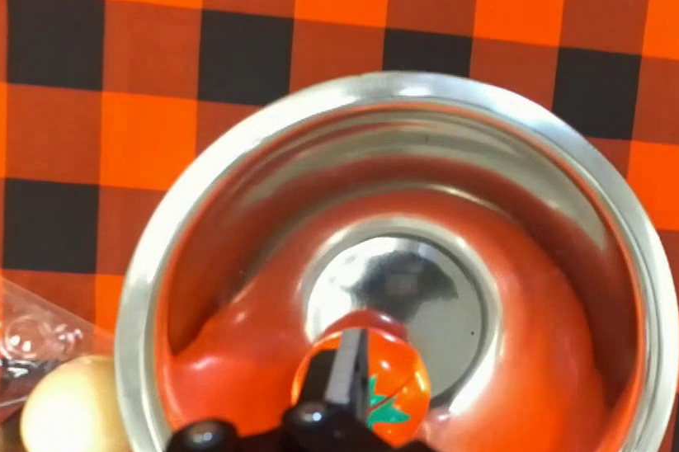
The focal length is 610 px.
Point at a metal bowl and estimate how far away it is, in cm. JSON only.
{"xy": [404, 197], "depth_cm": 25.9}
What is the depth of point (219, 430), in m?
0.109
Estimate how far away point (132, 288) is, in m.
0.200
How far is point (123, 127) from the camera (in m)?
0.269
